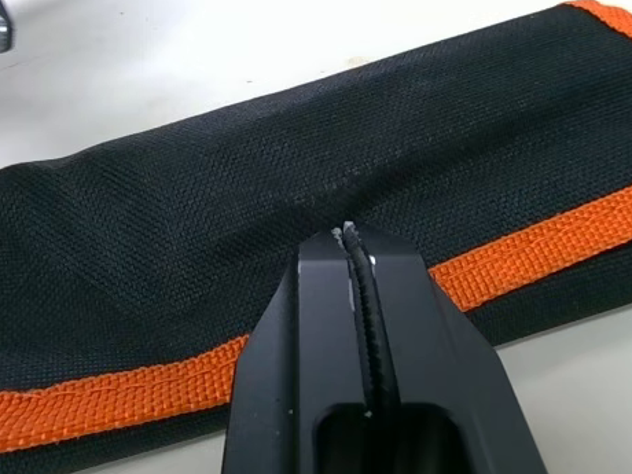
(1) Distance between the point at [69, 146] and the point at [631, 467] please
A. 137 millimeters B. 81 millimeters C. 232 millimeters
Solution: A.
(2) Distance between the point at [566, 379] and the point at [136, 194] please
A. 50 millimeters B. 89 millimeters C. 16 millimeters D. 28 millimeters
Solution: B.
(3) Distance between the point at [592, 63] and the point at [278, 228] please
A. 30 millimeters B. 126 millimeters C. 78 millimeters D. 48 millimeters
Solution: C.
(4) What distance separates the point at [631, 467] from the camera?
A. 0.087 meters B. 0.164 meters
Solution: A.
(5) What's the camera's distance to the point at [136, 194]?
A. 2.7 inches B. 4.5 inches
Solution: B.
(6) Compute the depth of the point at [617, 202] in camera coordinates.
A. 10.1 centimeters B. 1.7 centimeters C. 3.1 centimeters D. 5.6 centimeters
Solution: A.
